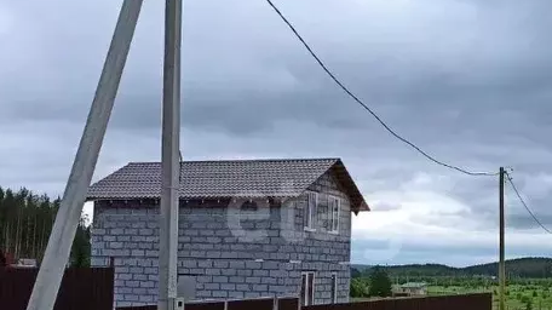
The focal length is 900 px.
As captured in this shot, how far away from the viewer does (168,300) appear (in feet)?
35.0

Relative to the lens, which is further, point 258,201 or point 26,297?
point 258,201

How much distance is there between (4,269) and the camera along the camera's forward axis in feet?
30.1

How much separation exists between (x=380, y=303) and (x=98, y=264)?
7.78 metres

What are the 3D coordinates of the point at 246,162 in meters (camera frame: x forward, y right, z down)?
(23.39, -0.76, 0.21)

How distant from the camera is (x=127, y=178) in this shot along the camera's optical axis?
75.9 ft

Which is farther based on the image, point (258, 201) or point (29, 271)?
point (258, 201)

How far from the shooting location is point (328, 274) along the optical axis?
74.0 feet

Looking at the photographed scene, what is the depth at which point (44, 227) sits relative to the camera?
69.4 m

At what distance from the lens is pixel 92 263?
22.6 m

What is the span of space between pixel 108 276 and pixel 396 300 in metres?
9.69

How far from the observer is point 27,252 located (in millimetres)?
66270

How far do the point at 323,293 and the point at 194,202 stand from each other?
4014mm

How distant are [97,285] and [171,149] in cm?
178

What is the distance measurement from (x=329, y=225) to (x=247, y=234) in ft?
9.92

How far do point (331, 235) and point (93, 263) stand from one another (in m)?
5.93

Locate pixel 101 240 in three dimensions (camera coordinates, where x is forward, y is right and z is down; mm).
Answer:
(22400, -4293, 2113)

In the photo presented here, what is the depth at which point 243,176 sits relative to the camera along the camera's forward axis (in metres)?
22.0

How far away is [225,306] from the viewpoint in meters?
12.5

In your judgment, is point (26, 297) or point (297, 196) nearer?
point (26, 297)

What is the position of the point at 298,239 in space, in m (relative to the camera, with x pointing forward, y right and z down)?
(20.84, 0.52, 1.96)
